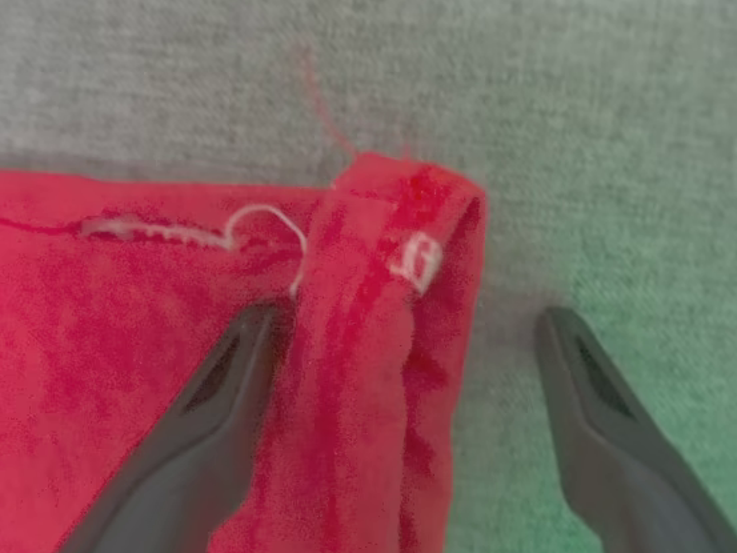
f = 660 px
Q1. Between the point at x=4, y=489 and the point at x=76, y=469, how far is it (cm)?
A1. Around 1.2 cm, point to point.

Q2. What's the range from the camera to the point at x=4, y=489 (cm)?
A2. Close to 10.4 cm.

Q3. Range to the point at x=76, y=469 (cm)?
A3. The depth is 10.2 cm.

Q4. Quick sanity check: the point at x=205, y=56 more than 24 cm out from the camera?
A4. No.

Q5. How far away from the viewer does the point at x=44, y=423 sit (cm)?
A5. 10.2 cm, roughly.

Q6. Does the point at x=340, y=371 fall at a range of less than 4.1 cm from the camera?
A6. No.

